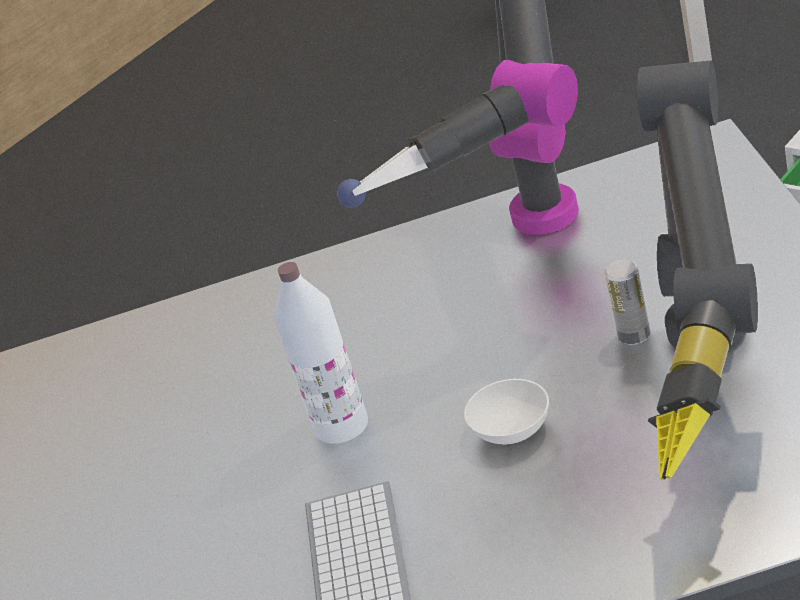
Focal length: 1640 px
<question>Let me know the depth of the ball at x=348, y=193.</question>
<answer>Close to 2.42 m.</answer>
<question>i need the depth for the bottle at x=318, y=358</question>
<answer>Maybe 2.46 m.</answer>
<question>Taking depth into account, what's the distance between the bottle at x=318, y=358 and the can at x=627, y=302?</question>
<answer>Best guess: 0.48 m.</answer>
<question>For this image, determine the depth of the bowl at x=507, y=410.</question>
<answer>The bowl at x=507, y=410 sits about 2.51 m away.</answer>
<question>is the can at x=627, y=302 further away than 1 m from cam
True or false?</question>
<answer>true</answer>
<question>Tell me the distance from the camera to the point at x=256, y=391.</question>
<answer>2.71 m or so.</answer>
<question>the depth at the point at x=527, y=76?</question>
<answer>Estimated at 2.44 m.</answer>
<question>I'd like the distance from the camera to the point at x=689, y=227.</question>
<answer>Depth: 2.29 m.</answer>
